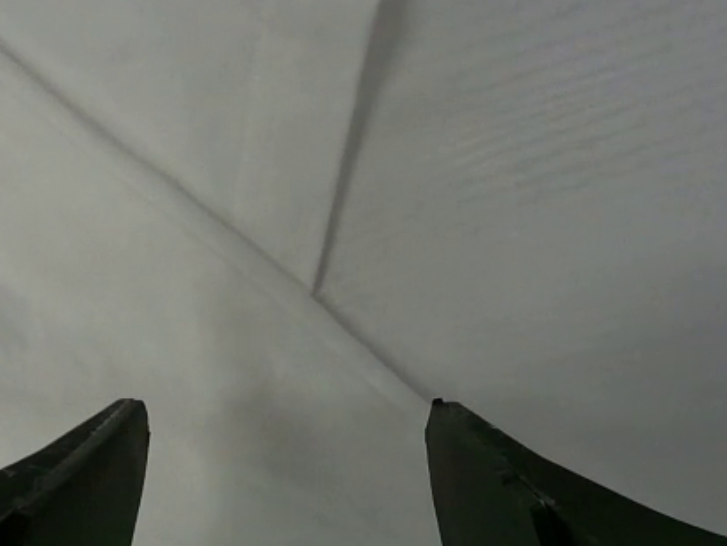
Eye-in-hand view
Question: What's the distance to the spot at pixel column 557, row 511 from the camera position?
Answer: Depth: 86 millimetres.

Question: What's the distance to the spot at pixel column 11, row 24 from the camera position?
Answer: Depth: 173 millimetres.

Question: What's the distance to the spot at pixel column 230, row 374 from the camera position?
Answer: Depth: 181 millimetres.

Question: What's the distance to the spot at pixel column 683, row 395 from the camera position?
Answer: Depth: 179 millimetres.

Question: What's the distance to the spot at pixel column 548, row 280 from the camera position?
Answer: Depth: 177 millimetres.

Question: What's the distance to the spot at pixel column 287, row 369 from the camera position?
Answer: Depth: 181 millimetres.

